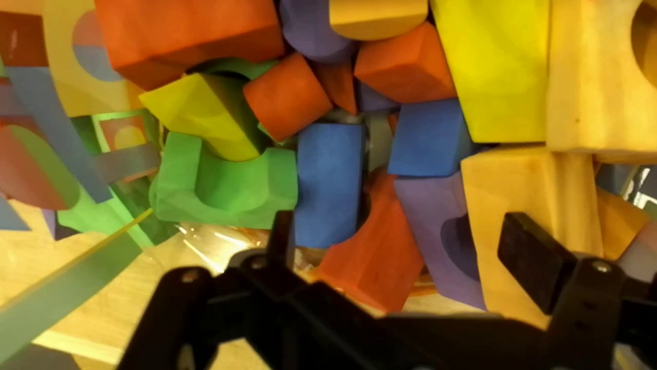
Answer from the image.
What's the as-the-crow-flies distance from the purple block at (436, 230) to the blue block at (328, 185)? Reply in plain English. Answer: They're about 6.0 cm apart.
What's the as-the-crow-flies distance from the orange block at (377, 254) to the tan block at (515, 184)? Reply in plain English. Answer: They're about 7.4 cm apart.
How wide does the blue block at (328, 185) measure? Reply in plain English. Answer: Best guess: 3.4 cm.
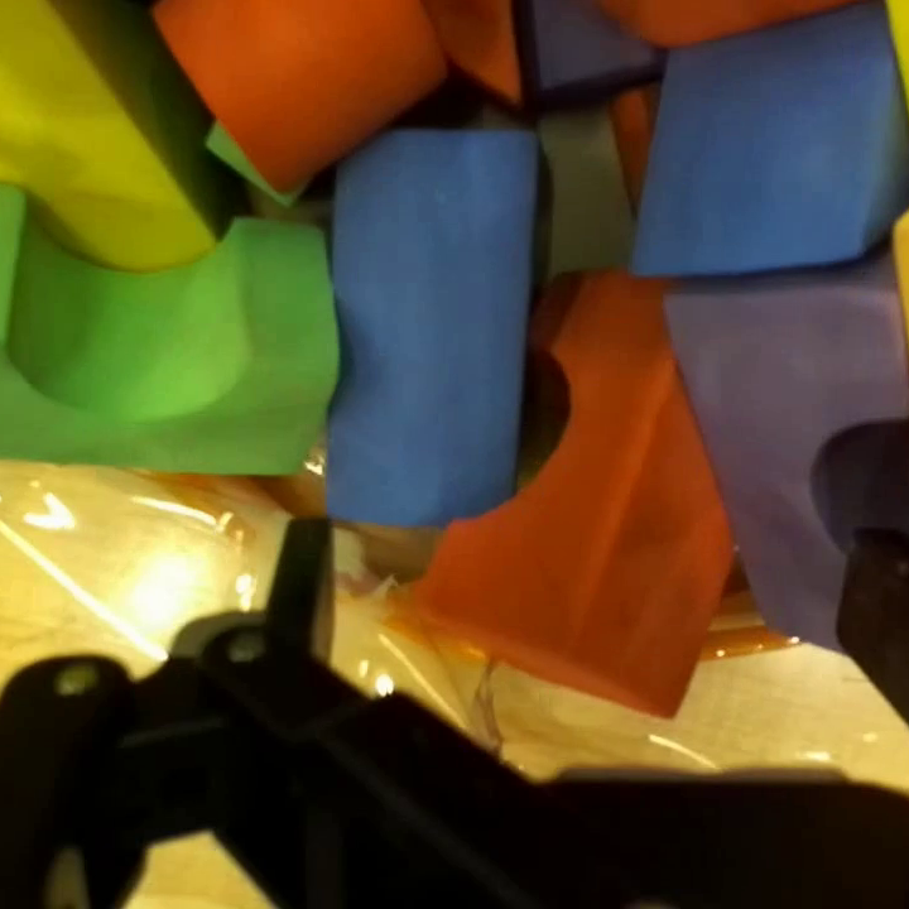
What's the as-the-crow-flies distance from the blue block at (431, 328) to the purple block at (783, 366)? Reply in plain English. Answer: They're about 5.8 cm apart.
